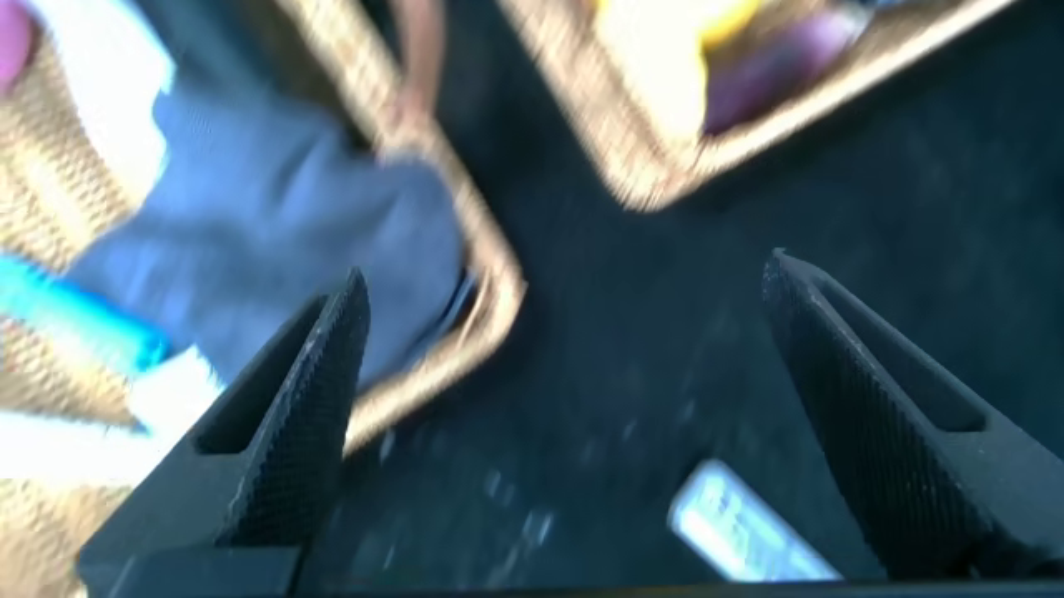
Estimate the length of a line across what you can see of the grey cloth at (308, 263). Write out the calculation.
Real size ≈ 13.4 cm
Edges: (157, 186), (441, 331)
Apparent size = √((441 − 157)² + (331 − 186)²) = 319 px
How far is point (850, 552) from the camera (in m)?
0.307
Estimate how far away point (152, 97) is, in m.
0.177
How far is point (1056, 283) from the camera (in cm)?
35.8
